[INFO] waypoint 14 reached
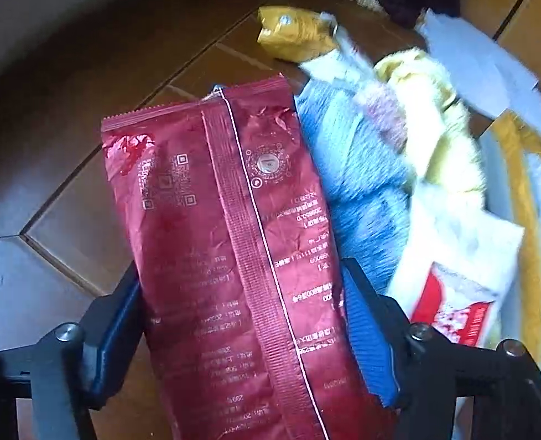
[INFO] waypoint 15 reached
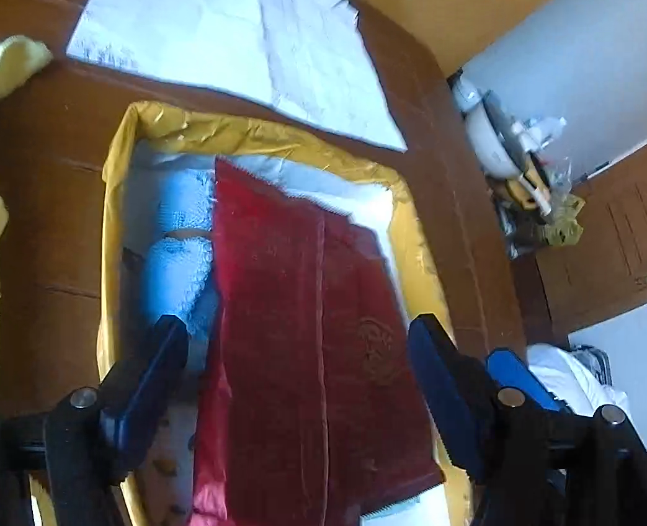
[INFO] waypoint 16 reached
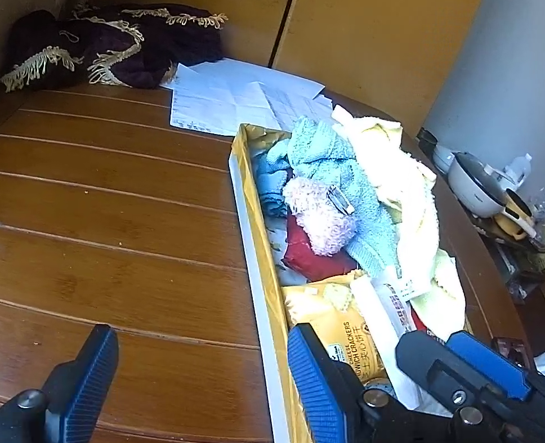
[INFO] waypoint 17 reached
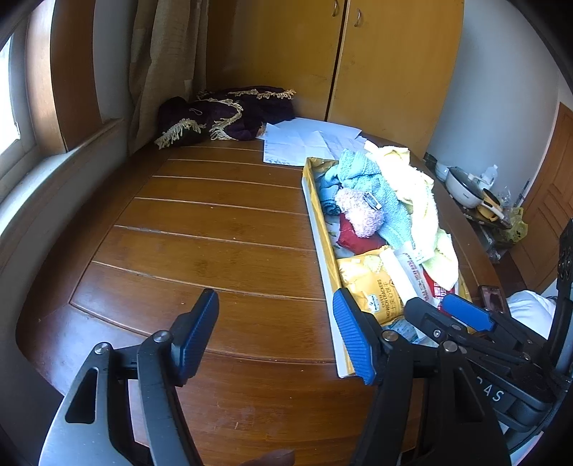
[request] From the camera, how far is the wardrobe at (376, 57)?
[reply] 45.4 centimeters or so.
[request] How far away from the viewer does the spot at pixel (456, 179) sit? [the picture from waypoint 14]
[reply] The camera is 16.2 centimeters from the spot at pixel (456, 179).
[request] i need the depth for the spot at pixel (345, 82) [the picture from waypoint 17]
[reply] Somewhere near 53.5 centimeters.
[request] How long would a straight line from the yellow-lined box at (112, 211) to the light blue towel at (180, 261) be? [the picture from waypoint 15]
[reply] roughly 3.3 centimeters
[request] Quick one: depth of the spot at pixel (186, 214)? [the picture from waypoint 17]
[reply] The depth is 27.5 centimeters.
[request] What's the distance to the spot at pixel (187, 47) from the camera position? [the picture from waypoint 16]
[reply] That's 54.1 centimeters.
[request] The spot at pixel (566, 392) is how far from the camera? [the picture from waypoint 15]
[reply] Approximately 86.9 centimeters.
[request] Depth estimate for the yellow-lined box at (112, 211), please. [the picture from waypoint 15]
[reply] It's 11.5 centimeters away.
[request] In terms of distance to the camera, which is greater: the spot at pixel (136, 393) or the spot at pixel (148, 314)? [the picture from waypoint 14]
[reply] The spot at pixel (136, 393) lies farther out.
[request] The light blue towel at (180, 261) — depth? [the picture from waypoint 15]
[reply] Maybe 13.8 centimeters.
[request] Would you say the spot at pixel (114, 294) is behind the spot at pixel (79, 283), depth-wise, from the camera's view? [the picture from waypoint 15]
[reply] No.
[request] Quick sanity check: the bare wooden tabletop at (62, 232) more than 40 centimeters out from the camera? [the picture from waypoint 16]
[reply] No.
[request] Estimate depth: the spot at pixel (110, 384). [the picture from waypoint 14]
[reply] I'd estimate 6.6 centimeters.
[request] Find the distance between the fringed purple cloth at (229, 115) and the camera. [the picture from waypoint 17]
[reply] Maybe 43.5 centimeters.
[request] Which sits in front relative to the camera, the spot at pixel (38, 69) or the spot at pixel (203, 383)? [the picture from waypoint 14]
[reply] The spot at pixel (203, 383).
